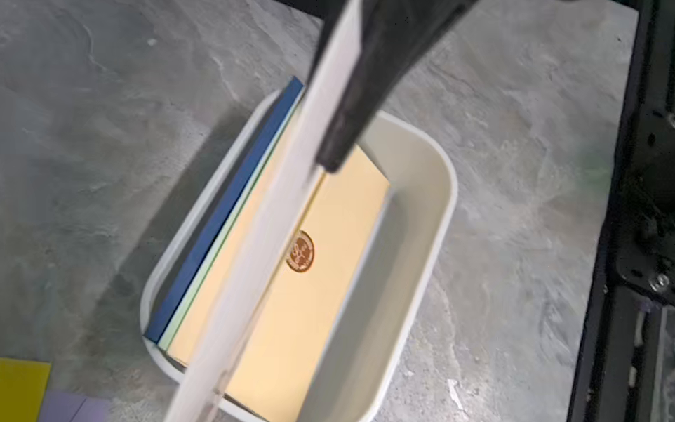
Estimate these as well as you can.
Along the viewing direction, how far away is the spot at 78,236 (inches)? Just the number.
13.9
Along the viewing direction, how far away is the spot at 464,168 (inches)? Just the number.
18.4
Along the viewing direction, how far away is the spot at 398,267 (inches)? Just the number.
15.4
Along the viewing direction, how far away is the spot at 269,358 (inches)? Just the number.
12.4
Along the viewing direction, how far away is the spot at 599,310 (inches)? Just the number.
16.7
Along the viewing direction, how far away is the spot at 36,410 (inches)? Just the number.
11.3
